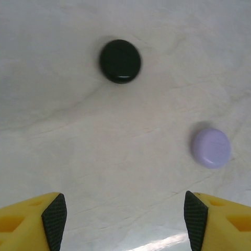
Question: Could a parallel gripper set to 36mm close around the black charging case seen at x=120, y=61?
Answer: no

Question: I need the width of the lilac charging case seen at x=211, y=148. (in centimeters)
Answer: 4.9cm or so.

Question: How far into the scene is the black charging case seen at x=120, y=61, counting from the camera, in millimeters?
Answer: Roughly 222mm.

